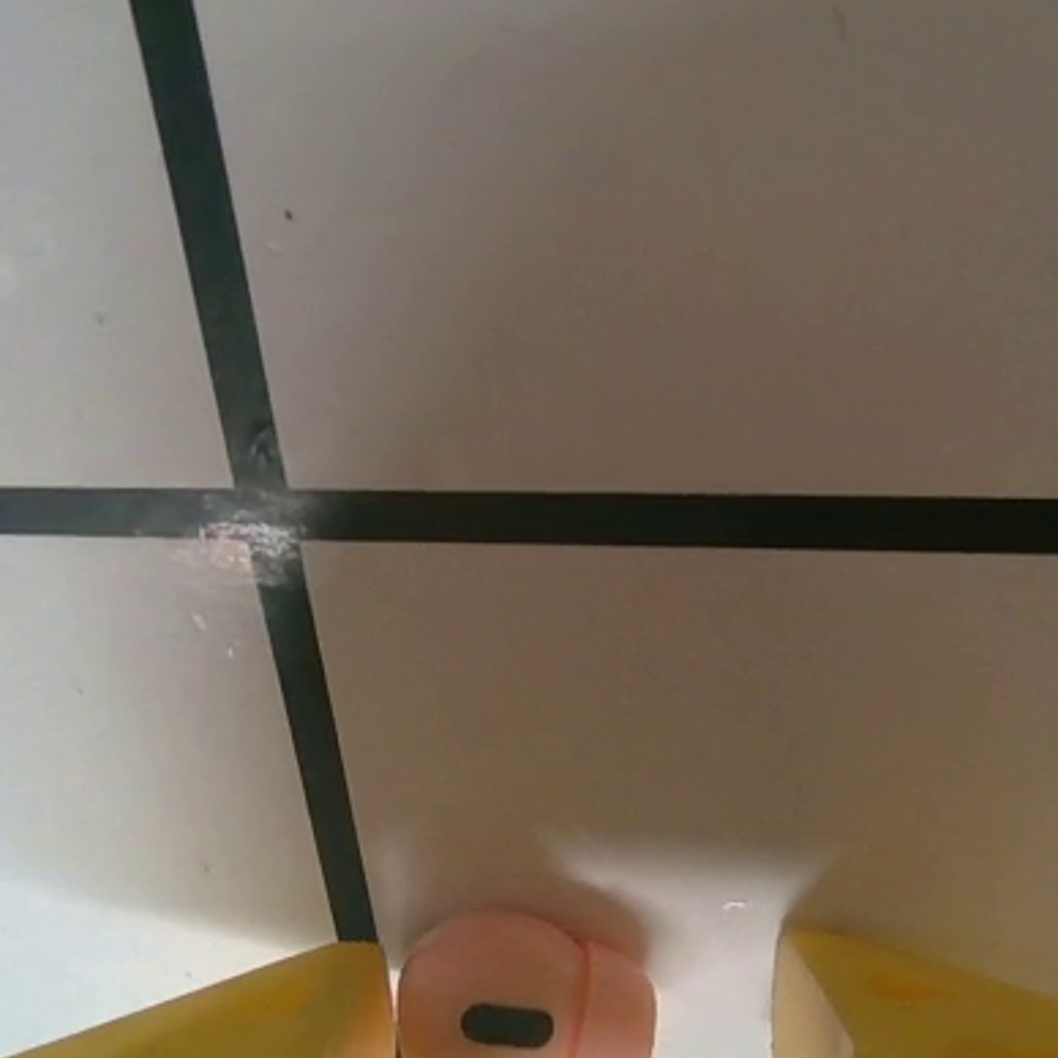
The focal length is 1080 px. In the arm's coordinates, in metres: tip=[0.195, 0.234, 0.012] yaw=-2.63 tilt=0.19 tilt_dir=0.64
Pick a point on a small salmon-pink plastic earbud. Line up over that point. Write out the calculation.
Small salmon-pink plastic earbud: pixel (522, 1010)
Going straight down, the gripper lands at: (579, 995)
Error right in the image ≈ -0.003 m
Error up in the image ≈ 0.003 m
Image right, in the arm's axes = (cos(yaw), sin(yaw)) = (cos(-2.63), sin(-2.63)) = (-0.872, -0.490)
Image up, in the arm's axes = (-sin(yaw), cos(yaw)) = (0.490, -0.872)
Move = error right × image right + error up × image up = -0.003 × (-0.872, -0.490) + 0.003 × (0.490, -0.872) = (0.004, -0.001) m
Target = tip + move = (0.195, 0.234) + (0.004, -0.001) = (0.199, 0.233) m
Distance to move = √(0.004² + (-0.001)²) = 0.004 m
Lined up already (within 0.02 m)? 0.004 < 0.02, so yes
